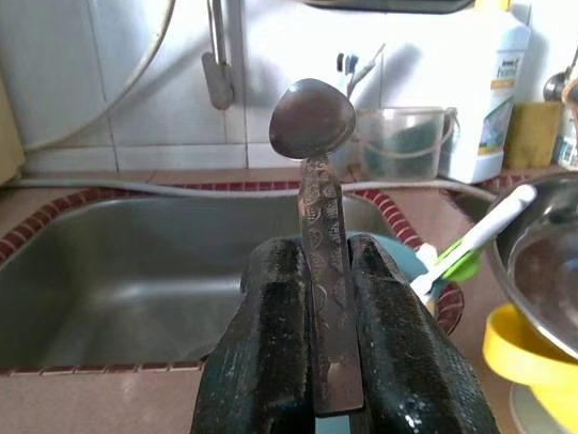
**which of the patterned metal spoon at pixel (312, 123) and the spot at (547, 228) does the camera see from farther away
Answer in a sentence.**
When the patterned metal spoon at pixel (312, 123) and the spot at (547, 228) are compared by camera distance, the farther is the spot at (547, 228).

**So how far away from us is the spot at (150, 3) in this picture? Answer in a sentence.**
Judging by eye, the spot at (150, 3) is 21.6 inches from the camera.

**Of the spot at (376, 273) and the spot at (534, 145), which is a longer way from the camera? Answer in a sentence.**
Of the spot at (376, 273) and the spot at (534, 145), the one farther from the camera is the spot at (534, 145).

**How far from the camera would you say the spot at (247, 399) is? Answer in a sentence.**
Measured from the camera, the spot at (247, 399) is 2.2 inches away.

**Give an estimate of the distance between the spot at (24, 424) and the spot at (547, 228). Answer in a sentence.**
The distance from the spot at (24, 424) to the spot at (547, 228) is 12.4 inches.

